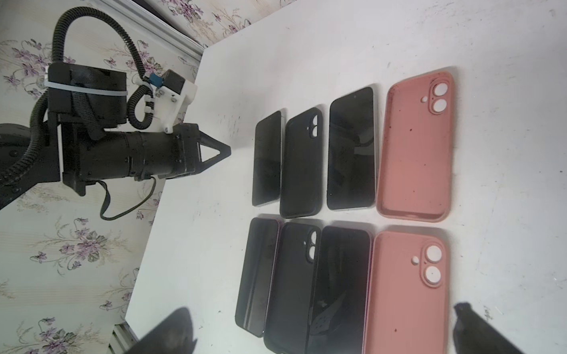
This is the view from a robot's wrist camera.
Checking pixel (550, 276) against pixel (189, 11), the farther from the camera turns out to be pixel (189, 11).
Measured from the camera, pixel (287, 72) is 48.9 centimeters away.
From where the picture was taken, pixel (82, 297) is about 72.6 centimeters away.
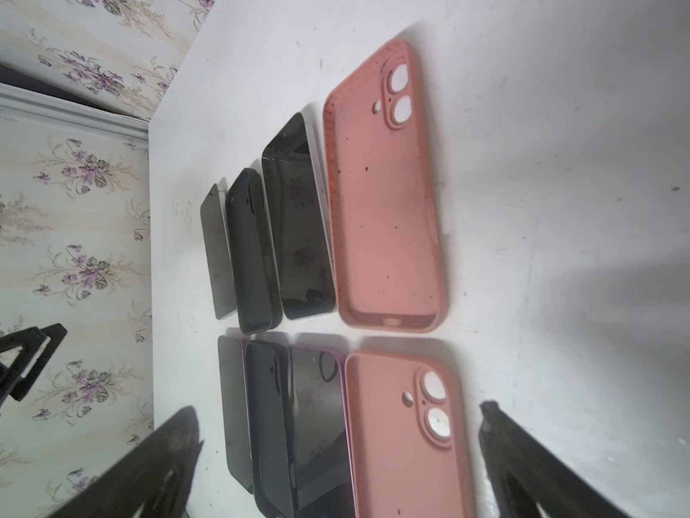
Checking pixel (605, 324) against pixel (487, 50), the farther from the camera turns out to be pixel (487, 50).
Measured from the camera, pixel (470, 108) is 14.5 centimeters away.
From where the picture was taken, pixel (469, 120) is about 14.5 centimeters away.
